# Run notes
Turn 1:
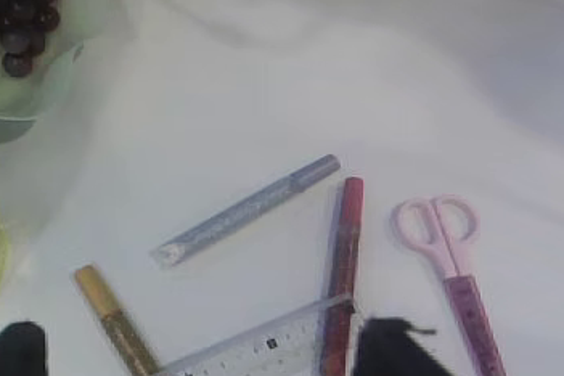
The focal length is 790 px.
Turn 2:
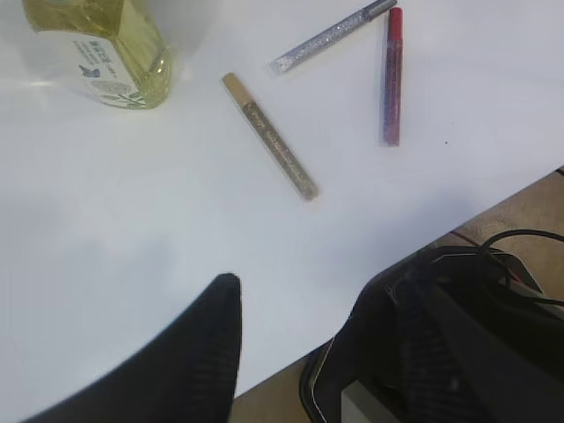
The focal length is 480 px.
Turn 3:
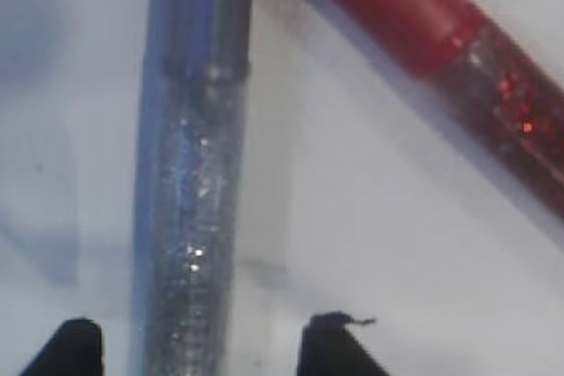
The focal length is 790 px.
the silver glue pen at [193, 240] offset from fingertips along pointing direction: 14 mm
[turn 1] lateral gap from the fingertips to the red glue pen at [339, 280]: 85 mm to the right
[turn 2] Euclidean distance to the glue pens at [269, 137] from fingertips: 295 mm
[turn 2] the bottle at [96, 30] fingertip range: 243 mm
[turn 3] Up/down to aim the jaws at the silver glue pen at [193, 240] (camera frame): up
